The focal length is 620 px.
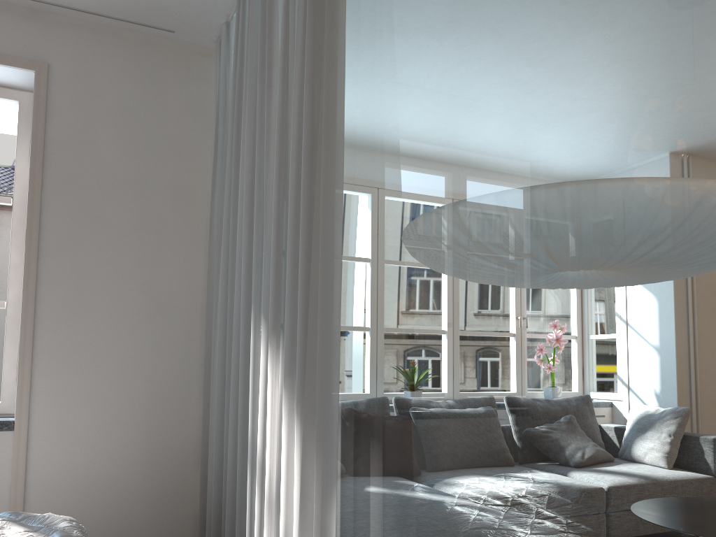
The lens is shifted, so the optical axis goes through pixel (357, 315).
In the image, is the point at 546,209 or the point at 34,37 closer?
the point at 546,209

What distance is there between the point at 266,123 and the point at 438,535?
1.61 m

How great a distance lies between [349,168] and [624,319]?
1.12 m

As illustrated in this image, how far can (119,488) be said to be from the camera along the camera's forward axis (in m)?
3.03

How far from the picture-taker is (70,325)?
2.99 metres

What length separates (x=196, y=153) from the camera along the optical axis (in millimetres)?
3303

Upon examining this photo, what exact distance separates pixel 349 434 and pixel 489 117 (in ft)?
3.07

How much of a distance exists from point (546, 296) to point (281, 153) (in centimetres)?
130

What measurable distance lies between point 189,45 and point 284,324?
2.02m

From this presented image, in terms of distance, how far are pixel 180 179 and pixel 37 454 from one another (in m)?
1.52

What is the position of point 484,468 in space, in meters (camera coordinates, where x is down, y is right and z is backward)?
(0.29, 0.24, -1.17)

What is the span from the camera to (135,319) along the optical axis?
3114 millimetres

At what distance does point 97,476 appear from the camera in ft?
9.80

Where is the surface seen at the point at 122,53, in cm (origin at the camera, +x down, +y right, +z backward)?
(-135, -121, -318)

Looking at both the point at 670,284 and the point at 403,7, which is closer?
the point at 670,284

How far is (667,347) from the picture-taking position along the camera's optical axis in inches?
32.2

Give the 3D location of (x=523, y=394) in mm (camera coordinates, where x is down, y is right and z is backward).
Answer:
(139, 288, -1076)

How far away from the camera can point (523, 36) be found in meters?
1.12

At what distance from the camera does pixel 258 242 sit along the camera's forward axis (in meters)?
2.26

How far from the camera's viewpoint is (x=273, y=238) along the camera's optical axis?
2.07 metres

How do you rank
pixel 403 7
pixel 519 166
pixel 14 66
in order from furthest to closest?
pixel 14 66 → pixel 403 7 → pixel 519 166

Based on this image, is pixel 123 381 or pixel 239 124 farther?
pixel 123 381

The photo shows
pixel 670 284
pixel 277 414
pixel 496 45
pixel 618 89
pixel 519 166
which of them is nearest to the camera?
pixel 670 284
